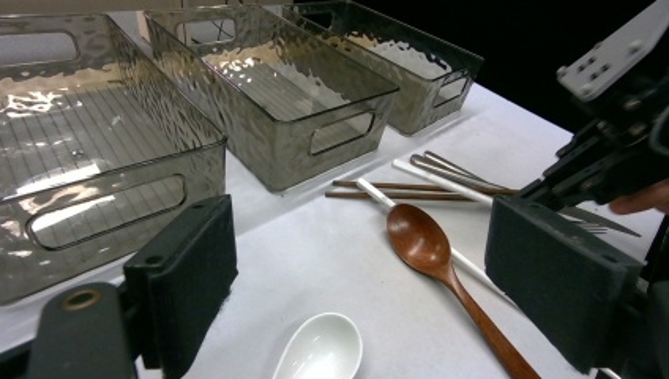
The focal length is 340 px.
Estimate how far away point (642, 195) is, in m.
0.23
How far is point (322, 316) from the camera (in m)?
0.21
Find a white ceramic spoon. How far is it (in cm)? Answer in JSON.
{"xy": [319, 348], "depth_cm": 20.6}
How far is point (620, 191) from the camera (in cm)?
23.2
